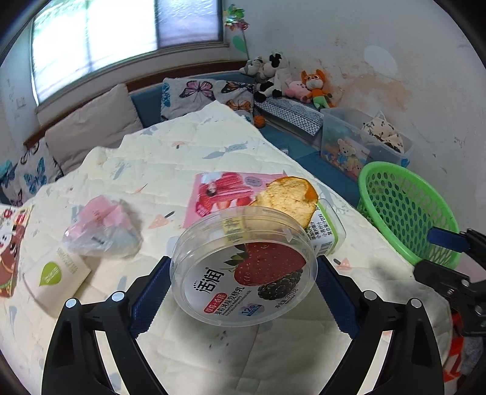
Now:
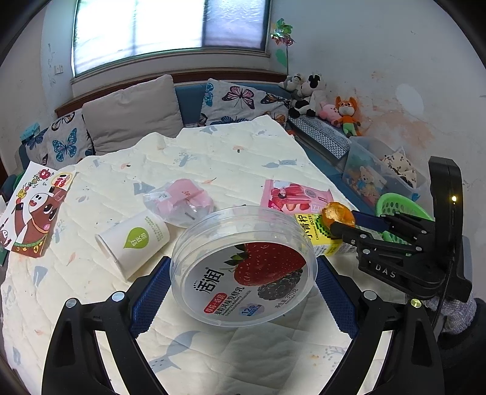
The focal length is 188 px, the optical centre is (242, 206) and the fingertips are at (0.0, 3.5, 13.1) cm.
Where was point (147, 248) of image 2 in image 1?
[63, 283]
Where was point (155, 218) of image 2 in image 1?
[67, 248]
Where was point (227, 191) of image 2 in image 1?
[156, 198]
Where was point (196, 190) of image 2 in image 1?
[108, 206]
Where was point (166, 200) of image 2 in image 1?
[76, 226]
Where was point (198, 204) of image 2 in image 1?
[111, 223]
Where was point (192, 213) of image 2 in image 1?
[100, 236]
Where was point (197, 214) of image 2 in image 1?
[110, 236]
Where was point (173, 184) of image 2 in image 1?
[86, 204]
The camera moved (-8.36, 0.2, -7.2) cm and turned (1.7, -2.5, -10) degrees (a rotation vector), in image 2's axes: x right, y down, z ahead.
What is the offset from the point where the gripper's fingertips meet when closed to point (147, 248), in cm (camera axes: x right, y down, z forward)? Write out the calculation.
In image 1: (63, 283)
Lens distortion: too large to triangulate
Depth by eye ~ 18.9 cm
Right of the camera ~ -10.7 cm
Down from the camera ~ 4.7 cm
From the fingertips = (right, down, depth) - fingertips = (-10.7, 4.7, 18.9) - (0.0, 3.5, 13.1) = (-10.7, 1.2, 5.8) cm
Between the fingers? no
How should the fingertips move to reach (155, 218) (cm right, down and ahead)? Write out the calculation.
In image 1: (67, 248)
Lens distortion: too large to triangulate
Depth by eye ~ 20.7 cm
Right of the camera ~ -10.3 cm
Down from the camera ~ 1.4 cm
From the fingertips = (right, down, depth) - fingertips = (-10.3, 1.4, 20.7) - (0.0, 3.5, 13.1) = (-10.3, -2.1, 7.6) cm
Between the fingers? no
